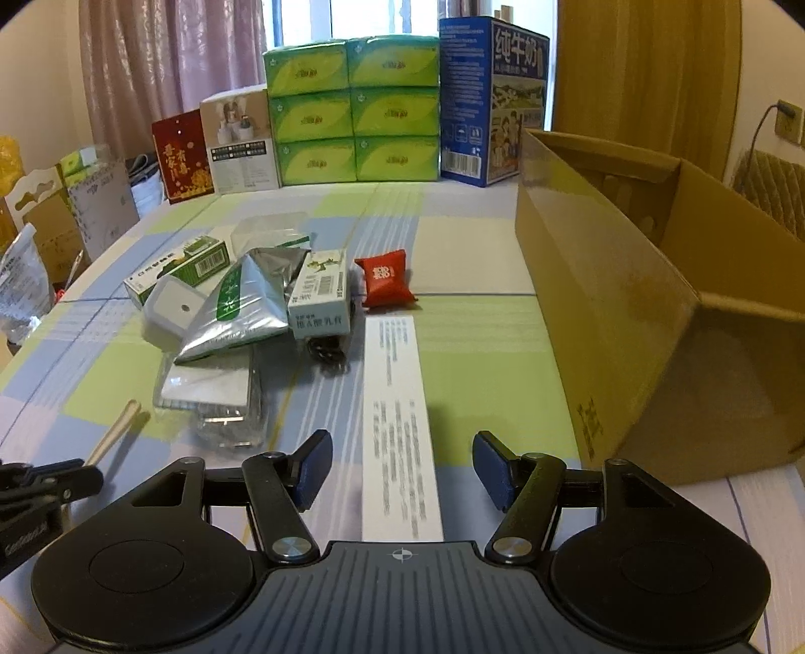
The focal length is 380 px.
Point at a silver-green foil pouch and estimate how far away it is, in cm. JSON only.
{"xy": [247, 307], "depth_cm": 24.6}
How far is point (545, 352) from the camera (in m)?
0.272
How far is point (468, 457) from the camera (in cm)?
20.8
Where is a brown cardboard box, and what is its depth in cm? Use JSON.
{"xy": [674, 323], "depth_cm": 10.9}
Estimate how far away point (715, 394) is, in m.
0.120
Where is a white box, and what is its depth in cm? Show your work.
Pixel: (320, 298)
Endpoints: (290, 296), (349, 292)
Size in the image = √((349 − 290)² + (296 − 292)²) = 59 px
Actual size ≈ 4.1 cm
Depth = focal length × actual size / size in the image = 380 × 4.1 / 59 = 26.4 cm
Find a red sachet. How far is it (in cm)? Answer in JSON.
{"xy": [387, 289], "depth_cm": 30.9}
